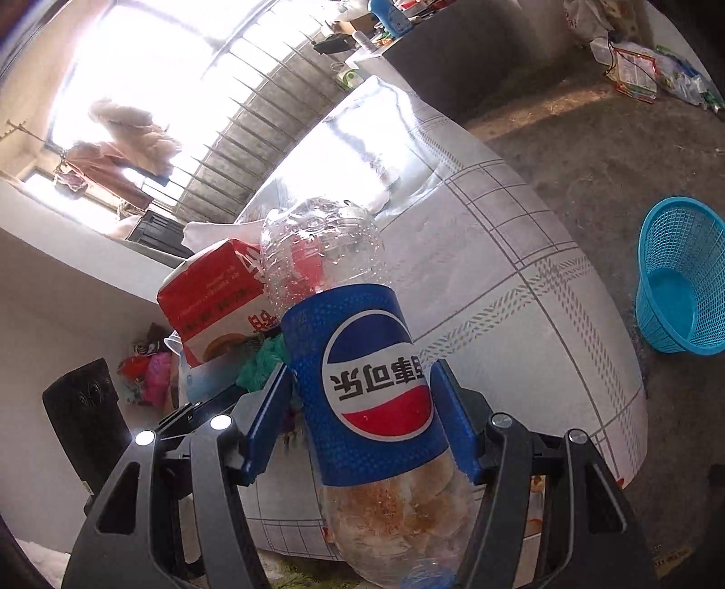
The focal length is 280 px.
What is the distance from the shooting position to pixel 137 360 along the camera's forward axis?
110.3 centimetres

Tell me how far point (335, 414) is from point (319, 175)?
0.33m

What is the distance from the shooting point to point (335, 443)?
0.10 metres

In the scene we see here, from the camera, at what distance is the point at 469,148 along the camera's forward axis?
0.660 ft

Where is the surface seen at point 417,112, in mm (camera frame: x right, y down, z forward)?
(65, -216, 265)

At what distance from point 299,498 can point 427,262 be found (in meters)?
0.21

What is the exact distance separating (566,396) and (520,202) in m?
0.13

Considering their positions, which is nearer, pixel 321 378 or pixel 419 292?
pixel 321 378

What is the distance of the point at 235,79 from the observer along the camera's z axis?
1.48m

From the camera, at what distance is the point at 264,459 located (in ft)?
0.25

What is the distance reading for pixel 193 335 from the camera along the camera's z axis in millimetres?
217

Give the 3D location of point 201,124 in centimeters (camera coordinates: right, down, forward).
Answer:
(-128.8, -141.6, 165.7)

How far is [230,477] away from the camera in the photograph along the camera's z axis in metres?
0.06

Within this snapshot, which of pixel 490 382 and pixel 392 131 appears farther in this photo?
pixel 392 131

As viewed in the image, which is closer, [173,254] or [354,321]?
[354,321]

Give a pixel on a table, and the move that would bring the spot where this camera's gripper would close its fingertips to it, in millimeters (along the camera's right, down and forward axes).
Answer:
(521, 254), offset (93, -63, 13)

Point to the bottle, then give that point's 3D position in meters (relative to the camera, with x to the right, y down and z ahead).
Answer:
(363, 385), at (0.001, 0.032, 0.100)

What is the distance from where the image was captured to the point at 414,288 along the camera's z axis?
18.7cm

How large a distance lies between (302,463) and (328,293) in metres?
0.16
